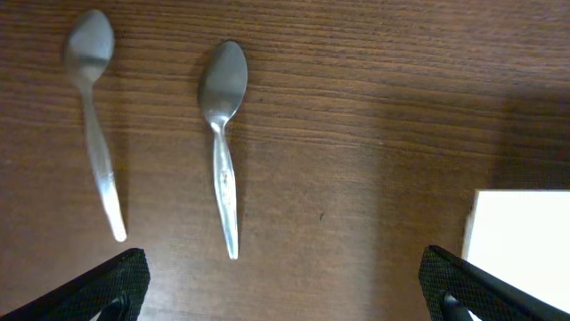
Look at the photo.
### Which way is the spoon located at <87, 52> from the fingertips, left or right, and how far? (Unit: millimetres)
Left: 106 mm.

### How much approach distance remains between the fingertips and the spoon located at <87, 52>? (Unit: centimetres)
Around 9.2 cm.

